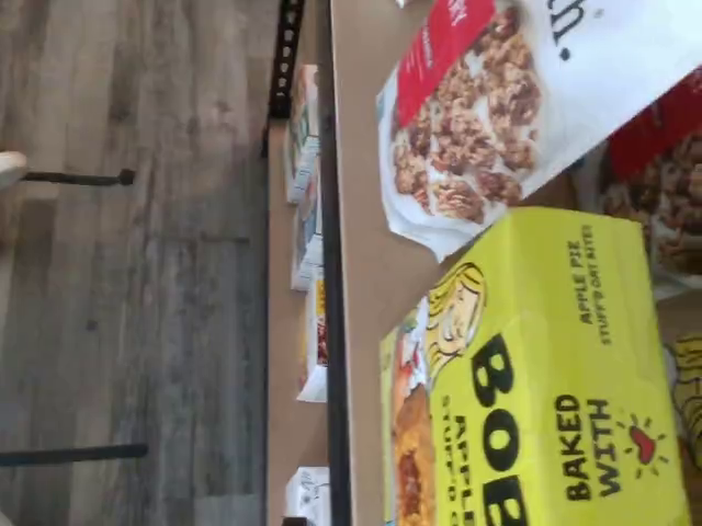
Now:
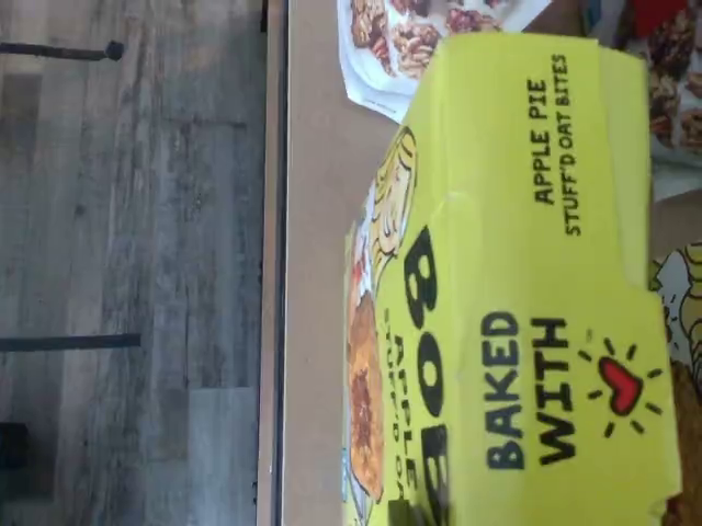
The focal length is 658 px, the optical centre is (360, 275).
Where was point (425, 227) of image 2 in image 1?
[498, 334]
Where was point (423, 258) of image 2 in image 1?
[497, 355]
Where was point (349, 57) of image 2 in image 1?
[392, 200]
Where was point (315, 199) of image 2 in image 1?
[368, 312]
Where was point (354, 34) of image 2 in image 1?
[398, 184]
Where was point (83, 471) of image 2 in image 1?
out of view
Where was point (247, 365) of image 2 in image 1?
[252, 471]
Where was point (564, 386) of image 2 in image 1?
[610, 445]
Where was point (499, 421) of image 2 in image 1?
[572, 468]
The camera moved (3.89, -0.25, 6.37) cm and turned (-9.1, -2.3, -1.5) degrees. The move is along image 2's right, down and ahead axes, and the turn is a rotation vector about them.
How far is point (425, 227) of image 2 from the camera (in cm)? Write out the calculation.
In image 1: (498, 334)
Lens distortion: small
With the camera's turn undone = (498, 334) rotated by (9.1, 2.3, 1.5) degrees = (525, 233)
Parallax in x = 525 − 425 = 100 px
Pixels from centre = 525 − 360 = 165 px
Depth = (focal length × move right − pixels from centre × move ahead) / parallax = (658 × 3.89 − 165 × 6.37) / 100 = (2559.62 − 1051.05) / 100 = 1508.57 / 100 = 15.1 cm
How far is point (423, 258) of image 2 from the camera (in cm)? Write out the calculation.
In image 1: (497, 355)
Lens distortion: small
With the camera's turn undone = (497, 355) rotated by (9.1, 2.3, 1.5) degrees = (523, 254)
Parallax in x = 523 − 423 = 100 px
Pixels from centre = 523 − 360 = 163 px
Depth = (focal length × move right − pixels from centre × move ahead) / parallax = (658 × 3.89 − 163 × 6.37) / 100 = (2559.62 − 1038.31) / 100 = 1521.31 / 100 = 15.2 cm
